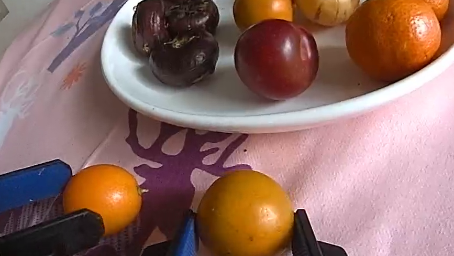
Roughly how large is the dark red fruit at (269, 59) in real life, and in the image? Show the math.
True size ~ 3.9 cm
Edges: (234, 59), (318, 59)
Size in the image = 318 - 234 = 84 px
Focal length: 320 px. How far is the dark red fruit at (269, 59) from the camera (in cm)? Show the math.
Depth = focal length * true size / size in the image = 320 * 3.9 / 84 = 14.9 cm
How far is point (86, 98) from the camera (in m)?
0.236
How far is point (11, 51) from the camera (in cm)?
36.6
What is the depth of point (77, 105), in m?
0.235
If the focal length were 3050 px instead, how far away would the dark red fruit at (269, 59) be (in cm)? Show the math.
Depth = focal length * true size / size in the image = 3050 * 3.9 / 84 = 141.6 cm
